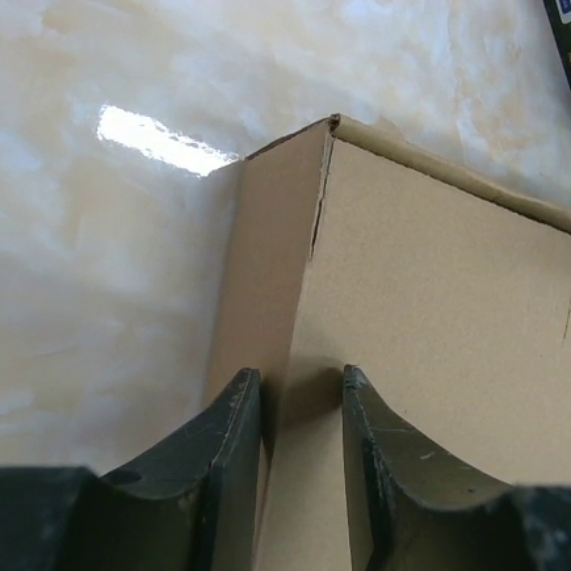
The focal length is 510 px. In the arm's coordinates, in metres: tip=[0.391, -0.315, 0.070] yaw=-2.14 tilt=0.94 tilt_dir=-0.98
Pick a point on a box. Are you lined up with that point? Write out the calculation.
Box: at (491, 307)
Going straight down, the gripper lands at: (301, 381)
Offset right in the picture ≈ 0.068 m
Offset up in the picture ≈ 0.021 m
Picture right, in the arm's axes = (cos(yaw), sin(yaw)) = (cos(-2.14), sin(-2.14)) = (-0.539, -0.842)
Picture up, in the arm's axes = (-sin(yaw), cos(yaw)) = (0.842, -0.539)
Move = offset right * picture right + offset up * picture up = 0.068 * (-0.539, -0.842) + 0.021 * (0.842, -0.539) = (-0.019, -0.069) m
Goal = tip + move = (0.391, -0.315) + (-0.019, -0.069) = (0.372, -0.384) m
Length of the move = sqrt((-0.019)^2 + (-0.069)^2) = 0.072 m
Lined up (within 0.02 m)? 0.072 >= 0.02, so no
